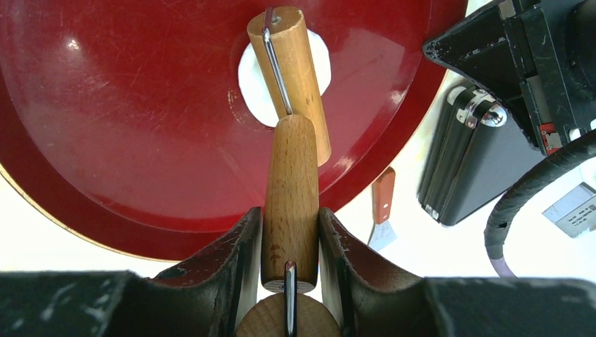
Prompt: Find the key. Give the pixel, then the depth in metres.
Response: I'd need a view that shows the key, and this one doesn't.

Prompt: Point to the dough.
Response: (249,88)

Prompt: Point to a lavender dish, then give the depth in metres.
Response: I don't see any lavender dish in this image.

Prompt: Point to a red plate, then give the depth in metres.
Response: (126,105), 0.172 meters

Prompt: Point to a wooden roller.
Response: (289,182)

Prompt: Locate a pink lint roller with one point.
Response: There isn't a pink lint roller in this view.

